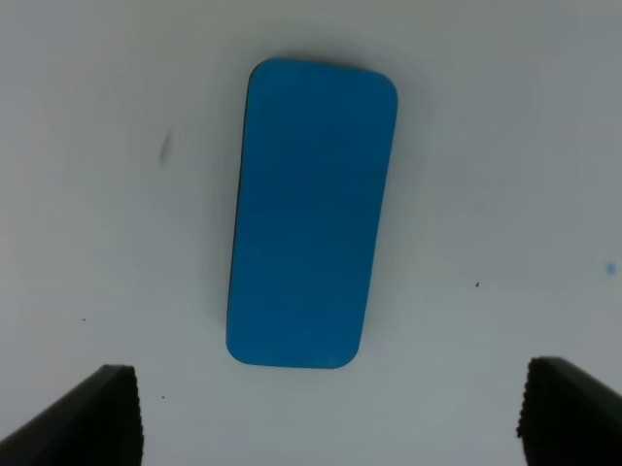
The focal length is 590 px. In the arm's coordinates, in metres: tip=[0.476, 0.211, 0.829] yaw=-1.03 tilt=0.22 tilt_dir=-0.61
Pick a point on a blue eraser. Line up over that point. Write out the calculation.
Blue eraser: pixel (311, 215)
Spot straight below the gripper: (277, 254)
Gap right in the picture ≈ 0.012 m
Gap up in the picture ≈ 0.014 m
Picture right, in the arm's axes = (cos(yaw), sin(yaw)) = (cos(-1.03), sin(-1.03)) = (0.515, -0.857)
Picture up, in the arm's axes = (-sin(yaw), cos(yaw)) = (0.857, 0.515)
Move = gap right × picture right + gap up × picture up = 0.012 × (0.515, -0.857) + 0.014 × (0.857, 0.515) = (0.018, -0.003) m
Target = tip + move = (0.476, 0.211) + (0.018, -0.003) = (0.494, 0.208) m
Length of the move = √(0.018² + (-0.003)²) = 0.018 m
Lined up already (within 0.02 m)? 0.018 < 0.02, so yes
